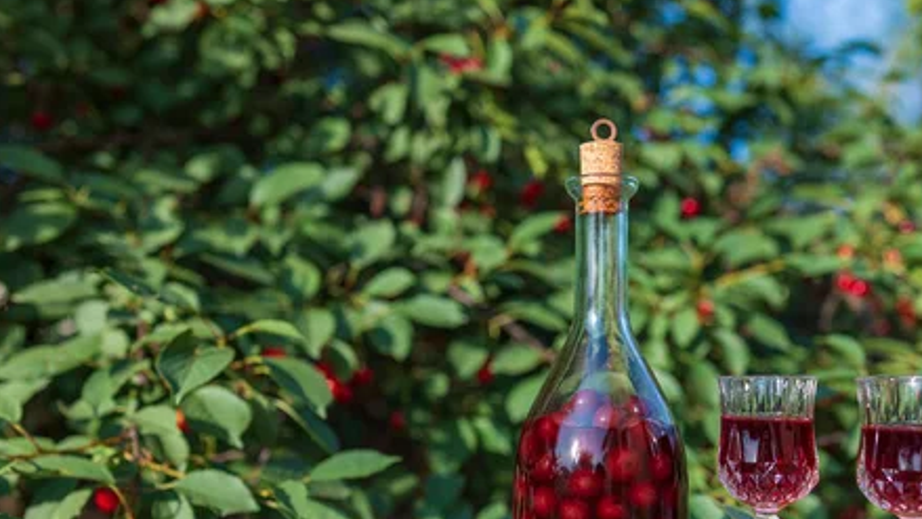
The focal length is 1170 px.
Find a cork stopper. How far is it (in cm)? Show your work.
Pixel: (601, 169)
Edges: (599, 211), (603, 120)
Span in the image = sqrt((603 - 599)^2 + (211 - 120)^2) = 91 px
Physical span: about 4.3 cm
Distance = focal length * physical span / span in the image = 1170 * 4.3 / 91 = 55.3 cm
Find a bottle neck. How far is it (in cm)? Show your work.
Pixel: (601, 270)
Edges: (601, 213), (601, 330)
Span in the image = 330 - 213 = 117 px
Physical span: about 5.8 cm
Distance = focal length * physical span / span in the image = 1170 * 5.8 / 117 = 58.0 cm
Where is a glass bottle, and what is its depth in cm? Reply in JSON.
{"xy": [599, 448], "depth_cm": 54.7}
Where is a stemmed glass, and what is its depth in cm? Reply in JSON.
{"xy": [910, 486], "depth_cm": 57.4}
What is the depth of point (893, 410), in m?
0.583
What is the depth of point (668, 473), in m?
0.562
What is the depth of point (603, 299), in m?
0.582
